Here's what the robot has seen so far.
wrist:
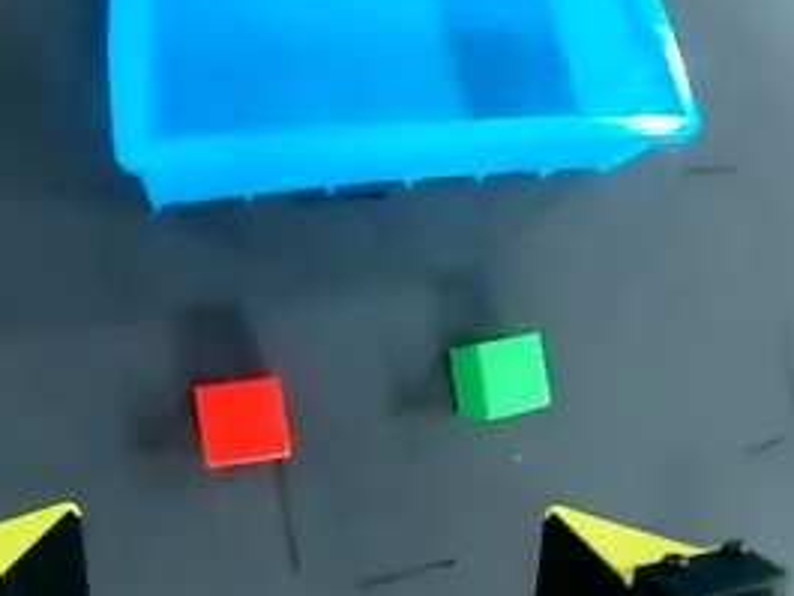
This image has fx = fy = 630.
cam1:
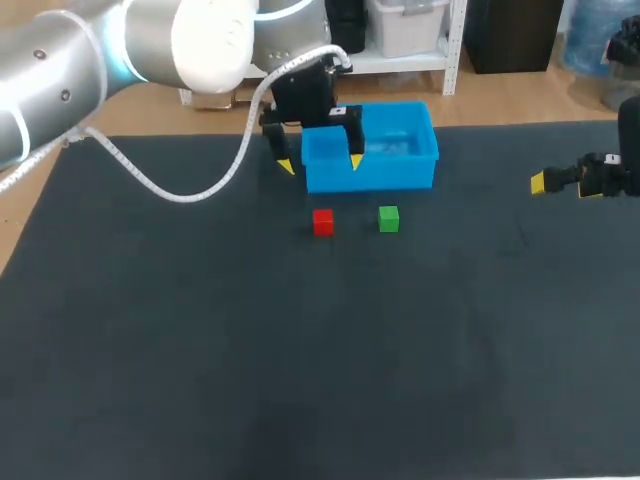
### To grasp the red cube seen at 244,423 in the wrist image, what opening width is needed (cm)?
3.1 cm.

